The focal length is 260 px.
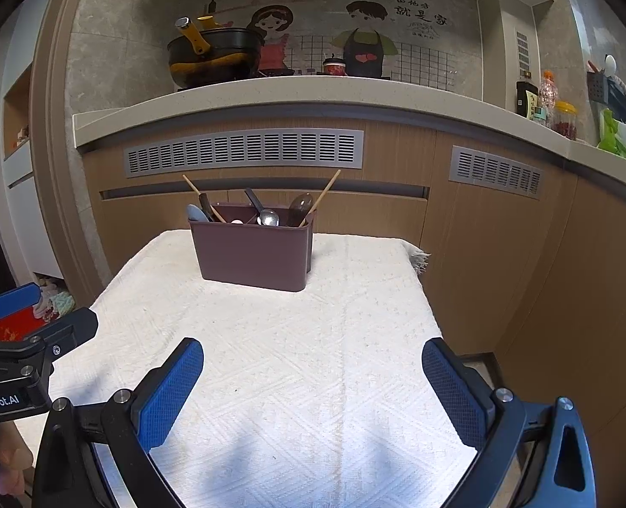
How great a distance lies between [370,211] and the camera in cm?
54.6

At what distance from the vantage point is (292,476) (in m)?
0.157

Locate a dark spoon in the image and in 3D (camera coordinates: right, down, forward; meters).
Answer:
(299, 206), at (-0.020, -0.073, 0.401)

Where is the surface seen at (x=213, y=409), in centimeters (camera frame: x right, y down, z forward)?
(-9.9, 15.3, 21.1)

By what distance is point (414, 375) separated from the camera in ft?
0.826

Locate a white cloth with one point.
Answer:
[296, 347]

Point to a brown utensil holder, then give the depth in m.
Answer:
(255, 253), 0.368 m

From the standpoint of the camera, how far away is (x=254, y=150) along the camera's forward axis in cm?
50.4

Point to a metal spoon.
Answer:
(267, 216)

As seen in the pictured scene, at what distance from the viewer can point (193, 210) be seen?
356 millimetres

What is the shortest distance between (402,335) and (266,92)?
474 mm

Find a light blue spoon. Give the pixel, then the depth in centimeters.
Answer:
[196, 213], 35.8 centimeters

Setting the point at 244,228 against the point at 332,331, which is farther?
the point at 244,228

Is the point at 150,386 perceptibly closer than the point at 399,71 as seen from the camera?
Yes

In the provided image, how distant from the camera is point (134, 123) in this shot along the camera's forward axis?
0.453 metres

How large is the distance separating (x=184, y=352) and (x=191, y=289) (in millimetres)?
326

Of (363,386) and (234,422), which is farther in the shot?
(363,386)

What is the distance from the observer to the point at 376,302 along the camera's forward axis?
368 mm

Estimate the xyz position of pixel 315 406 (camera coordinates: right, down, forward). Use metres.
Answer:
(0.003, 0.148, 0.223)

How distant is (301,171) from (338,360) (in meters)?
0.382

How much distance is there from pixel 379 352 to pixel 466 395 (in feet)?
0.754

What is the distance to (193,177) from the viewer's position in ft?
1.769
